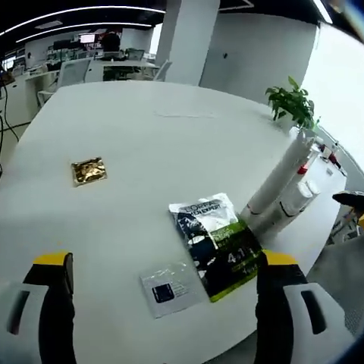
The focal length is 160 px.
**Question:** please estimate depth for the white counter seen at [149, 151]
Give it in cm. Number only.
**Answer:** 34

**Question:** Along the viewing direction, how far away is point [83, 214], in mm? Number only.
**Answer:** 201

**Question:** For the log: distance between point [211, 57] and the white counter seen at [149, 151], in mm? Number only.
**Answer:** 4143

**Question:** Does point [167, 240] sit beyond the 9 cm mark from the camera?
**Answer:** Yes.

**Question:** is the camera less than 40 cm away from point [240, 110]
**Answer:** No.

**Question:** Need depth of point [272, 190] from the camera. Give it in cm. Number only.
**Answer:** 21

